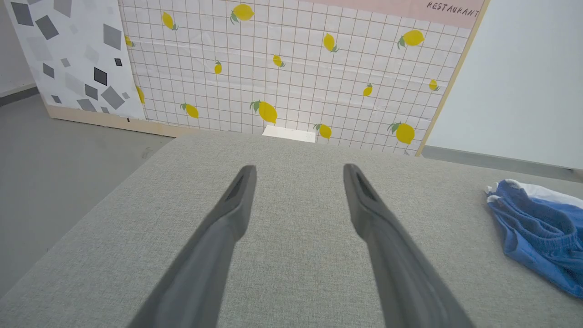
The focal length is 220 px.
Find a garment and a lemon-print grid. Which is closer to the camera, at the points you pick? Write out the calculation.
Garment: pixel (537, 212), depth ≈ 26.3 cm
Lemon-print grid: pixel (312, 92), depth ≈ 87.3 cm
Comparison: 26.3 < 87.3
Closer to the camera: garment
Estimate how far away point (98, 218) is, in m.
0.26
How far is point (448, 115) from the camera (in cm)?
103.5
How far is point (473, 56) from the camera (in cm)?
89.6
